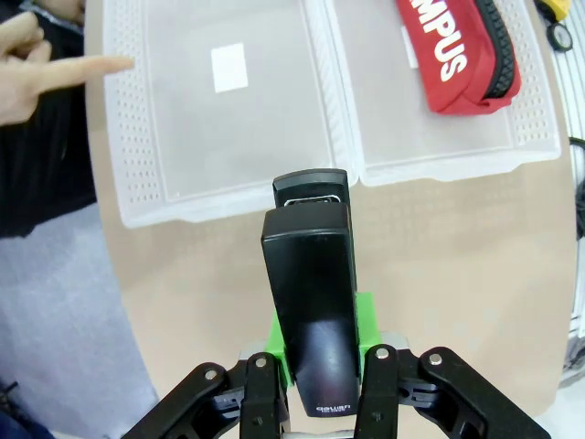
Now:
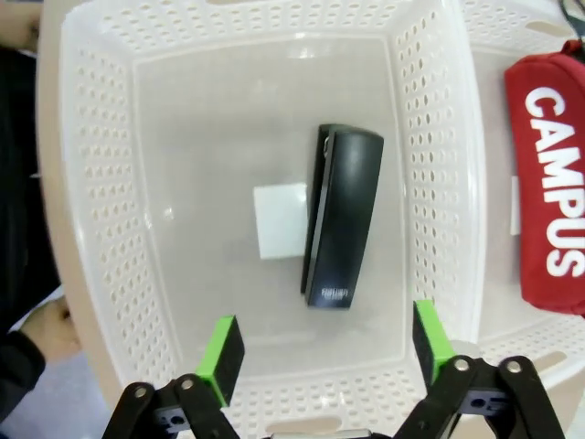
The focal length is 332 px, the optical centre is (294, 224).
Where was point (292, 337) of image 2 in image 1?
[241, 149]
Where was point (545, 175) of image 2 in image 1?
[420, 15]
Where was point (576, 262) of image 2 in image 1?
[459, 63]
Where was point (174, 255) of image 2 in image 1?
[164, 98]
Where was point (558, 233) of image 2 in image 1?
[443, 51]
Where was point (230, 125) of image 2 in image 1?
[198, 20]
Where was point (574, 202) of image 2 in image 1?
[446, 24]
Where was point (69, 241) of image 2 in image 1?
[99, 106]
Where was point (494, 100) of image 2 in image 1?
out of view
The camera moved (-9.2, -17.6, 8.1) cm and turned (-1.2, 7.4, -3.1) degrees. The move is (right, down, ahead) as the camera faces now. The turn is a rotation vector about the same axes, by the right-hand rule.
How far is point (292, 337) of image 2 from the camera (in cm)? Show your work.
Same point in image 1: (241, 149)
Lens distortion: small
Without the rotation = (241, 149) rotated by (1.2, -7.4, 3.1) degrees = (200, 135)
Shift in y = 135 - 337 = -202 px
Pixels from centre = 135 - 224 = -89 px
Depth = (focal length * move down - pixels from centre * move ahead) / shift = (332 * (-17.6) - (-89) * 8.1) / (-202) = (-5843.2 - (-720.9)) / (-202) = -5122.3 / (-202) = 25.4 cm
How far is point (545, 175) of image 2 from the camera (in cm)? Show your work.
Same point in image 1: (420, 15)
Lens distortion: too large to triangulate
Depth by eye: about 20.6 cm
